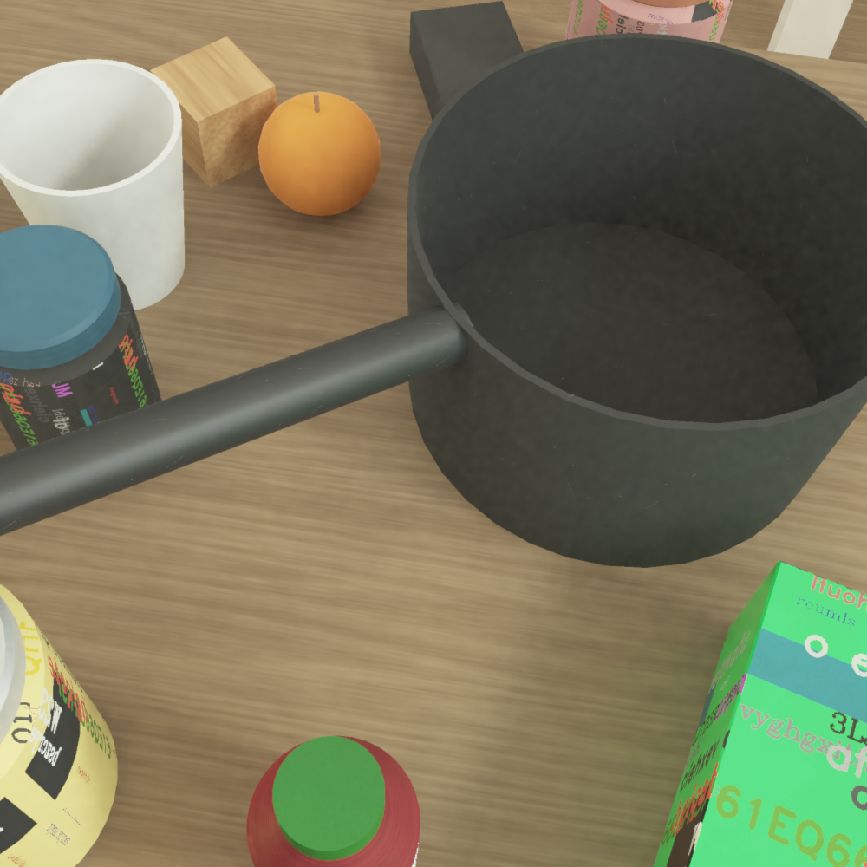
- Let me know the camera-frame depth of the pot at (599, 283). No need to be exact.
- About 54 cm
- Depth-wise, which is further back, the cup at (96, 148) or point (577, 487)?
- The cup at (96, 148)
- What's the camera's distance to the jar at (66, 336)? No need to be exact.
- About 38 cm
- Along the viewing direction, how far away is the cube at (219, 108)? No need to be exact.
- About 53 cm
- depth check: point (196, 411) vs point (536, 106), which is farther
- Point (536, 106)
